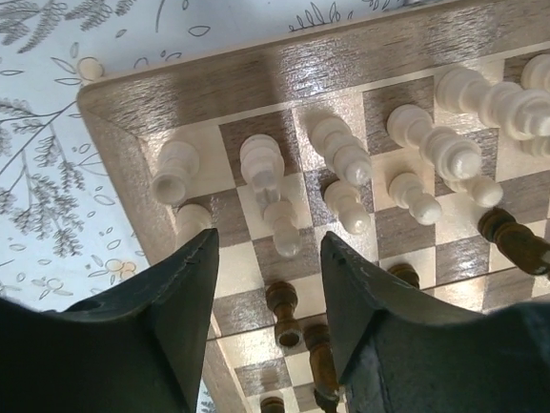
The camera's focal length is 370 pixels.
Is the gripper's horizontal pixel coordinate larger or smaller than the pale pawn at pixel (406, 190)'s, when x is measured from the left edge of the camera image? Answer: smaller
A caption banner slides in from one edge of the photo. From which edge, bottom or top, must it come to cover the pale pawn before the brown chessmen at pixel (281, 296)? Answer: top
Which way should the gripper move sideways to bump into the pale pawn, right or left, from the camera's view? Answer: right
